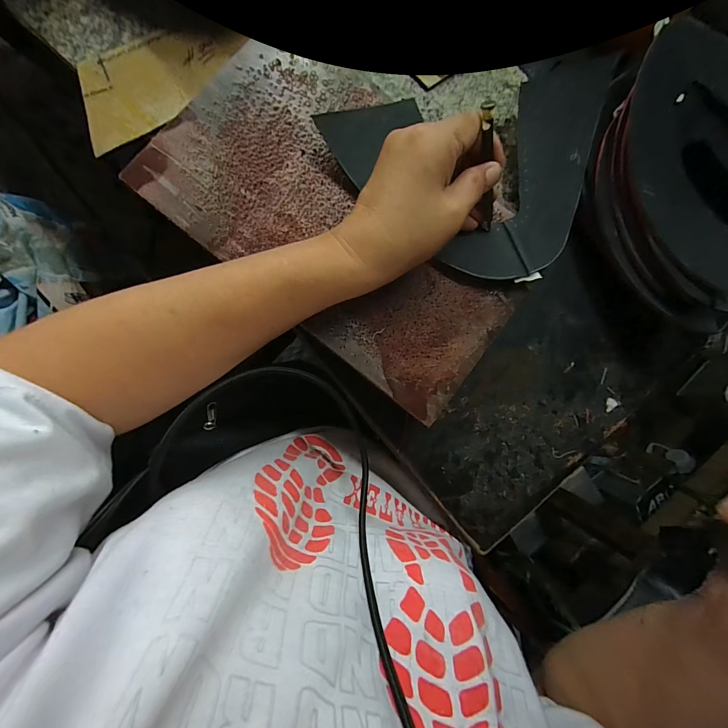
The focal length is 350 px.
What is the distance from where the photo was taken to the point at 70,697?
0.108m

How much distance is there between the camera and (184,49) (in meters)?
0.267

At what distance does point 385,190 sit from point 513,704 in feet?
0.932

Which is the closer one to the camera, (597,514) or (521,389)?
(521,389)

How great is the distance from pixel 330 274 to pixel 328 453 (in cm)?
18.8

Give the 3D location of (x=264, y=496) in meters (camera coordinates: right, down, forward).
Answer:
(-0.062, 0.083, 0.220)

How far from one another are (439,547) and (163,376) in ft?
0.708

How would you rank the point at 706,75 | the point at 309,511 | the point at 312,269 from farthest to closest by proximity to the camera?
the point at 706,75
the point at 309,511
the point at 312,269

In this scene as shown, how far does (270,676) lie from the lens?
0.142 m

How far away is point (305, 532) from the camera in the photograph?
9.08 inches

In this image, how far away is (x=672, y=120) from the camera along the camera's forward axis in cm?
29.6

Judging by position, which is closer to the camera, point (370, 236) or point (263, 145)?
point (370, 236)

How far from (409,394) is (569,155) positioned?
0.795ft

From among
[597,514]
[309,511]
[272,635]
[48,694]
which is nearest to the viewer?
[48,694]

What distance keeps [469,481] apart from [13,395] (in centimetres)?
30.4

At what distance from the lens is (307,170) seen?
0.855 feet

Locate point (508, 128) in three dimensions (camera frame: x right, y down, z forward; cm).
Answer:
(12.7, -20.6, 30.8)

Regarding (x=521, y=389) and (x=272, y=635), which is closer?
(x=272, y=635)

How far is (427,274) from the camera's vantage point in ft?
0.897

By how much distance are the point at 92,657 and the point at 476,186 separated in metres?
0.285

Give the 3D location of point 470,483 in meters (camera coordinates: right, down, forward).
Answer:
(0.093, 0.104, 0.306)

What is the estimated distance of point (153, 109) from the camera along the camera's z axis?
0.862 feet

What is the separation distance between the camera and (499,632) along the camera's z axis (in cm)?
21.6
